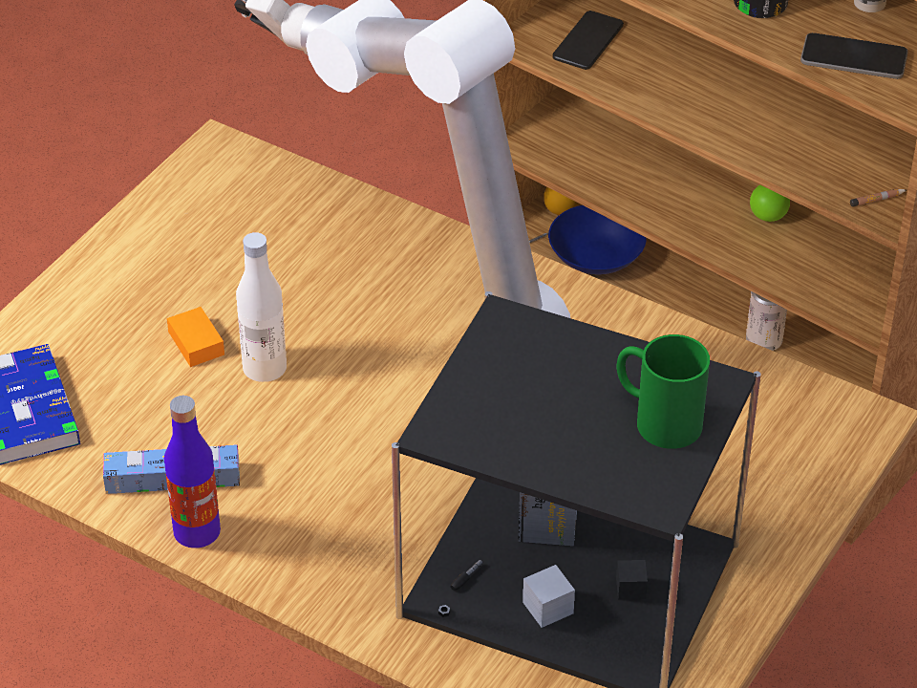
What's the distance from my viewpoint to pixel (663, 429)?
(A) 265 cm
(B) 67 cm
(C) 133 cm
Answer: (A) 265 cm
Taking 100 cm as the threshold, is the bottle at (260, 314) beyond it from the camera?
(A) Yes
(B) No
Answer: (A) Yes
Need depth of the block at (195, 336) from the camera.
(A) 212 cm
(B) 484 cm
(C) 320 cm
(D) 731 cm
Answer: (C) 320 cm
So how far is the plug at (464, 576) from pixel (735, 197)?
(A) 143 cm
(B) 67 cm
Answer: (A) 143 cm
distance camera pixel (554, 578)
(A) 286 cm
(B) 578 cm
Answer: (A) 286 cm
Range to the plug at (464, 576)?
(A) 147 cm
(B) 575 cm
(C) 1139 cm
(D) 291 cm
Answer: (D) 291 cm
i need the depth for pixel (263, 518)
(A) 512 cm
(B) 871 cm
(C) 300 cm
Answer: (C) 300 cm
How far is pixel (272, 446) from where the picture was taken?
(A) 309 cm
(B) 643 cm
Answer: (A) 309 cm
